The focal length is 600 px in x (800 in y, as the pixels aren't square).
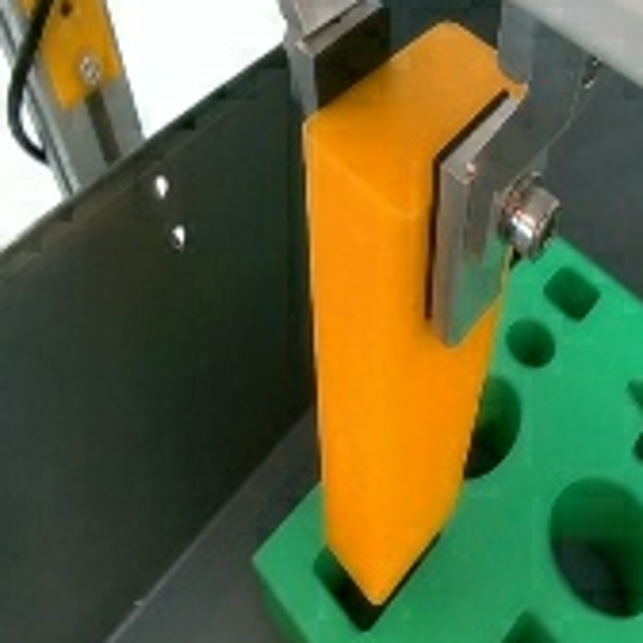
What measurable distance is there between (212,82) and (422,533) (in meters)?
0.41

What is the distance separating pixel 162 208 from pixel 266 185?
5.6cm

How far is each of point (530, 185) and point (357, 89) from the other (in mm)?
40

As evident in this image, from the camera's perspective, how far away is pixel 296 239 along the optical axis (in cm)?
32.5

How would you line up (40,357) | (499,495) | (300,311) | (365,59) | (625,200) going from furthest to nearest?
(625,200), (300,311), (499,495), (40,357), (365,59)

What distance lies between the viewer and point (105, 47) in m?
0.28

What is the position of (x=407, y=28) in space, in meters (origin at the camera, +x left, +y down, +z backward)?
(-0.048, -0.120, -0.332)

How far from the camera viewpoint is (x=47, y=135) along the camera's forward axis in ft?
0.97

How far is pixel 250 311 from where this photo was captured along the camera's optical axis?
31.5 centimetres

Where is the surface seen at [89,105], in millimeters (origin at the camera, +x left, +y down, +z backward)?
(106, -74, -288)

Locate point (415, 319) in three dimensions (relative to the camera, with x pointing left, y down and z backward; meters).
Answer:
(-0.022, 0.000, -0.139)

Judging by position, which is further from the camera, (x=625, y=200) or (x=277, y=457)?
(x=625, y=200)

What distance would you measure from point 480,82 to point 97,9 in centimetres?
20.2

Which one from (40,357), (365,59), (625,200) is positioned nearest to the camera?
(365,59)

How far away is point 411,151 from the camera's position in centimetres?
12.3

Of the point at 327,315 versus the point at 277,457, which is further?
the point at 277,457

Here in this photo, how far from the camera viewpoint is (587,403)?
29.5 centimetres

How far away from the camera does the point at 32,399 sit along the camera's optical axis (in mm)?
248

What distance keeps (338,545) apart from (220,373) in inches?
4.61

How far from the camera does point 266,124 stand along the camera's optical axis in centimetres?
29.3

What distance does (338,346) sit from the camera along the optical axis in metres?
0.15

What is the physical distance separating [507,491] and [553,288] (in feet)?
0.38

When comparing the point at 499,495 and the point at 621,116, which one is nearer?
the point at 499,495
